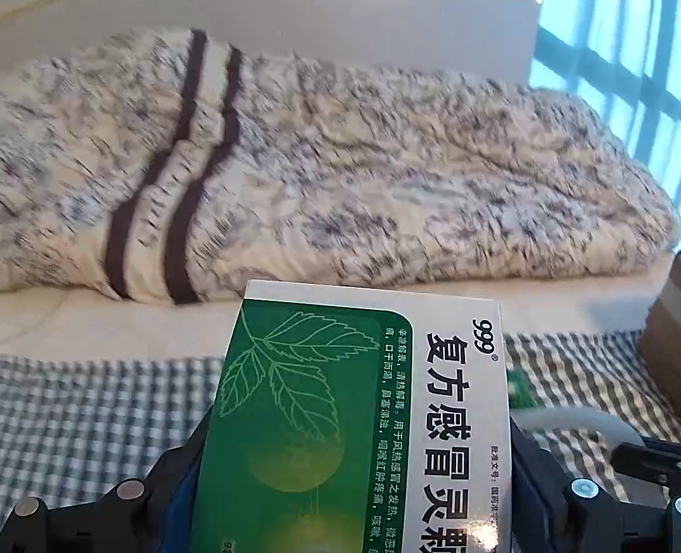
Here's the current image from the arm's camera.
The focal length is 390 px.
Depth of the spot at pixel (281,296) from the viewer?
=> Somewhere near 10.9 centimeters.
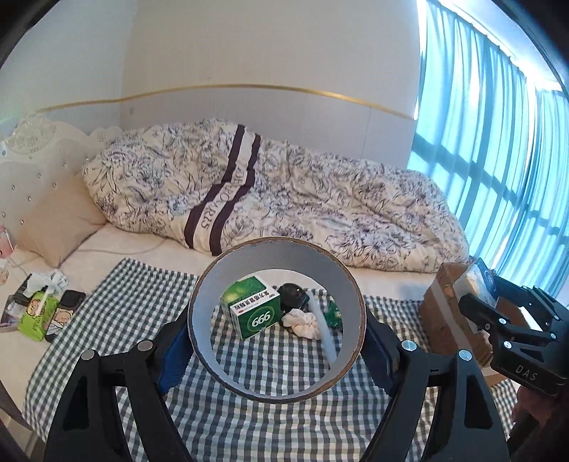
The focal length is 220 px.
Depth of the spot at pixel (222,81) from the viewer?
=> Somewhere near 103.5 centimeters.
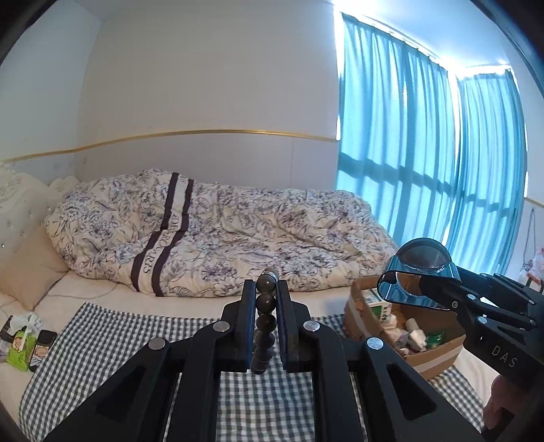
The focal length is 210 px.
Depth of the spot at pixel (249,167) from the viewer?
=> Somewhere near 131.0 centimeters.
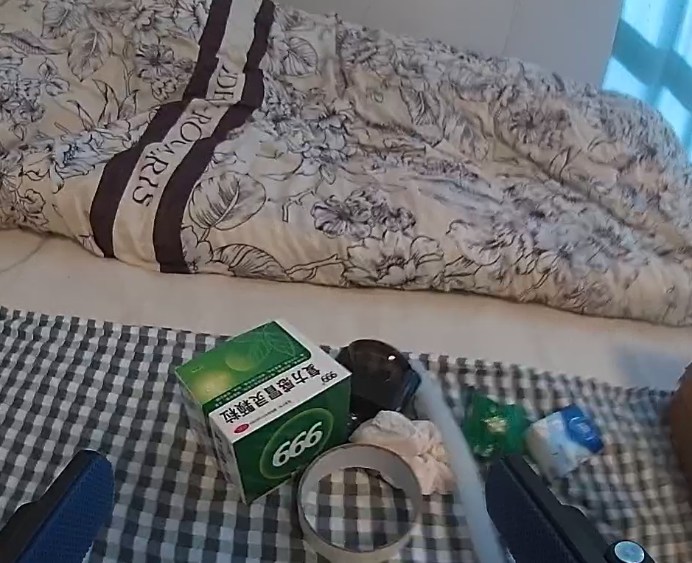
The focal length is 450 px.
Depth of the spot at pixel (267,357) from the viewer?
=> Somewhere near 29.2 centimeters.
